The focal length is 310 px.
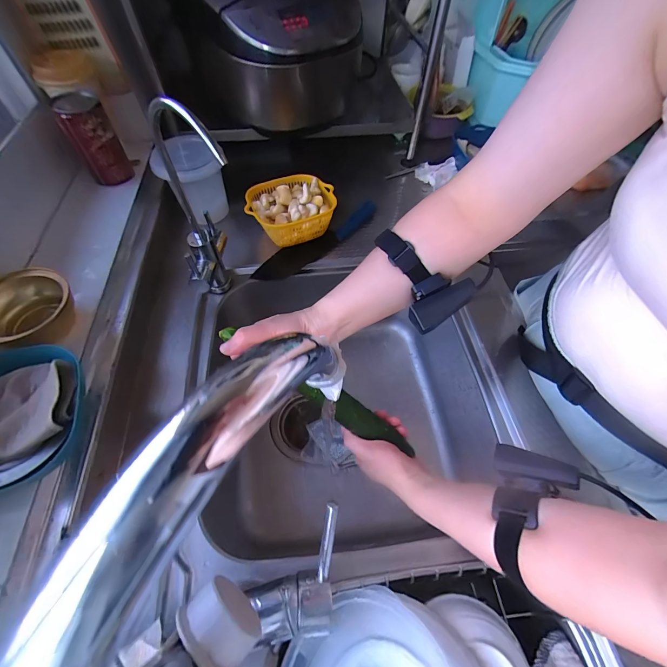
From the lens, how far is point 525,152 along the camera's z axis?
0.814 feet

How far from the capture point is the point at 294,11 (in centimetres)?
49.3

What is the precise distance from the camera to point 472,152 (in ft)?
2.281

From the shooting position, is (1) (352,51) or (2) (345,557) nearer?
(2) (345,557)

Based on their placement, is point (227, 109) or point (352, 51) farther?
point (227, 109)

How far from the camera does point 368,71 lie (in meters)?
0.798

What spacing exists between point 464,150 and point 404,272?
0.542 m

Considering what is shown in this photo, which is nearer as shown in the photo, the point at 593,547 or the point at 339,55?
the point at 593,547

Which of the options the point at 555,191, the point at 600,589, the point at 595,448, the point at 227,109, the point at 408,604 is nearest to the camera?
the point at 600,589

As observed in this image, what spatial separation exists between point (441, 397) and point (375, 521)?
23.8 cm

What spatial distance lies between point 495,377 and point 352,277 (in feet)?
0.847

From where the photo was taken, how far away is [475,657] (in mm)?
284

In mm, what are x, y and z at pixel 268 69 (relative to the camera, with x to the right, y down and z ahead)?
(-101, -413, 488)

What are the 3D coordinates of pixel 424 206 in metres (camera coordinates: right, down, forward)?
(0.100, -0.139, 0.343)

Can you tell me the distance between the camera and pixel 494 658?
0.933 ft

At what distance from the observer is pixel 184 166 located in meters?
0.516

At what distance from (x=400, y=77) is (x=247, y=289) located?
0.794 metres

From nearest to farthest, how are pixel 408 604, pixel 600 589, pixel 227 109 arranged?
pixel 600 589, pixel 408 604, pixel 227 109

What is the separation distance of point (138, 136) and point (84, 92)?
16.9 centimetres

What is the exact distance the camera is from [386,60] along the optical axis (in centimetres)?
83.8

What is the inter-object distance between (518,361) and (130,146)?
83.6 centimetres

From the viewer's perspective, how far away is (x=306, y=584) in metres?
0.273

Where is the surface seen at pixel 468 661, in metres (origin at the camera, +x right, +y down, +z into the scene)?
(0.119, 0.288, 0.275)
